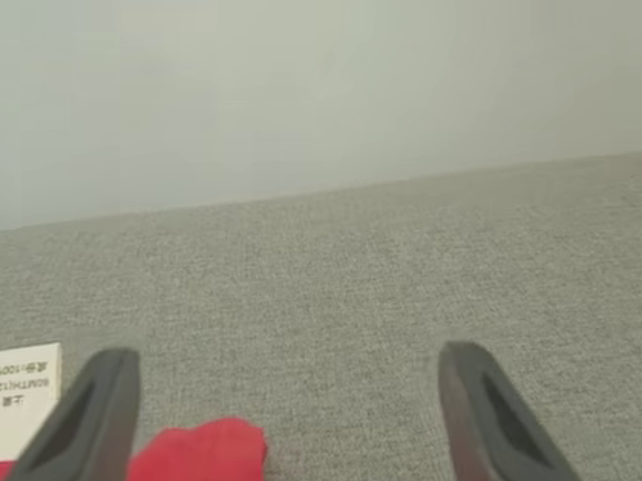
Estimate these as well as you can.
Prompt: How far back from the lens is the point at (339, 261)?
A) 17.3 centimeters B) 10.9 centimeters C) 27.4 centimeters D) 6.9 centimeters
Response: C

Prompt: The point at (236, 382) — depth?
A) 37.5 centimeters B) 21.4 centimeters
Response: B

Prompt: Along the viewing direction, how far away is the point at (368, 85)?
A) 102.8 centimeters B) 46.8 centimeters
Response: B

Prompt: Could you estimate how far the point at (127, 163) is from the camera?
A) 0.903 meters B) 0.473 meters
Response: B

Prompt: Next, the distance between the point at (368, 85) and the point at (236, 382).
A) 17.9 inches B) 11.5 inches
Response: B

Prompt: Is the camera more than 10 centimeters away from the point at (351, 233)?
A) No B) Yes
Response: B

